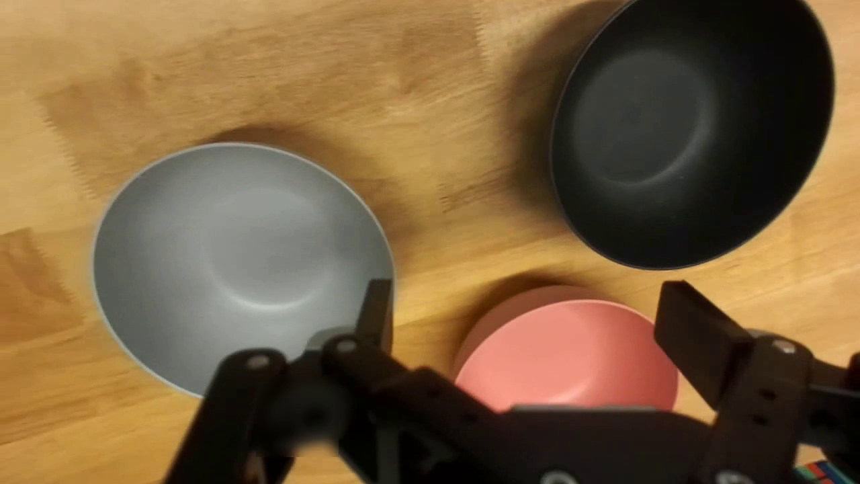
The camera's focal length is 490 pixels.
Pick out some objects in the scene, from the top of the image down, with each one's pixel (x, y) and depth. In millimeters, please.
black bowl: [682, 129], 345 mm
gray bowl: [209, 253], 341 mm
pink bowl: [571, 345], 410 mm

